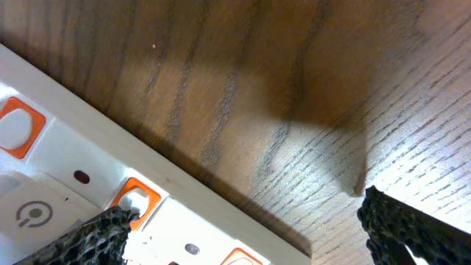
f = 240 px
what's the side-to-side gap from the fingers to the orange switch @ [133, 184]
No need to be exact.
4 centimetres left
